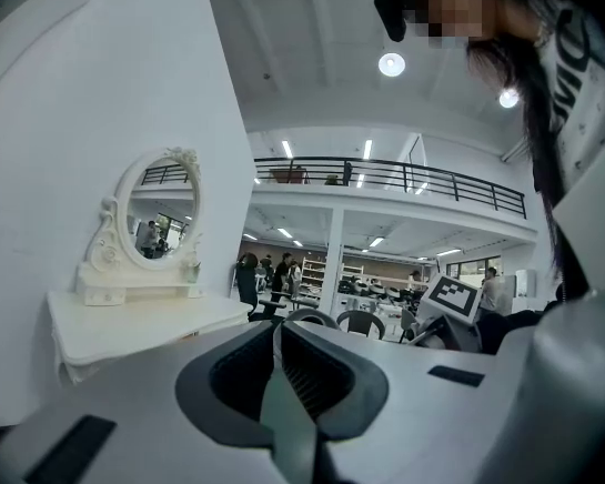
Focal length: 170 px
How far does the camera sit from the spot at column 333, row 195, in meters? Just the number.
3.268
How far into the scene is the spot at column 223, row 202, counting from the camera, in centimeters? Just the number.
119.5
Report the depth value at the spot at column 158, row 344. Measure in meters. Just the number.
0.334
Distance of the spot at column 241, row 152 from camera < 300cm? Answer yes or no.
Yes.
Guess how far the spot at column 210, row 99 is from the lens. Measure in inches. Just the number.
32.2
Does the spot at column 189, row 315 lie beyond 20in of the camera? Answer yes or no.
Yes.
